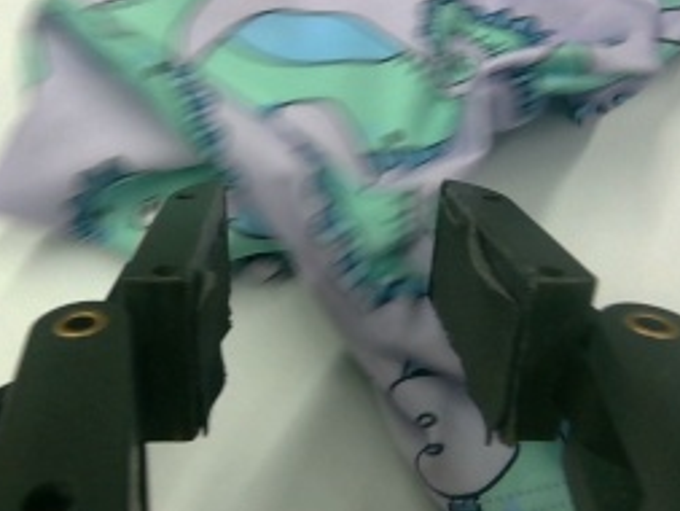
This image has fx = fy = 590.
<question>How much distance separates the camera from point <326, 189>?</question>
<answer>11.0 centimeters</answer>
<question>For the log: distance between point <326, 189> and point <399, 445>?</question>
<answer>5.3 centimeters</answer>
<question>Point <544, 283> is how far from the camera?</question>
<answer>7.5 centimeters</answer>
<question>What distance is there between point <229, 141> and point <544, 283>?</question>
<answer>6.7 centimeters</answer>
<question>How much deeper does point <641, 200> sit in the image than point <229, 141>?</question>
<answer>2.5 centimeters</answer>
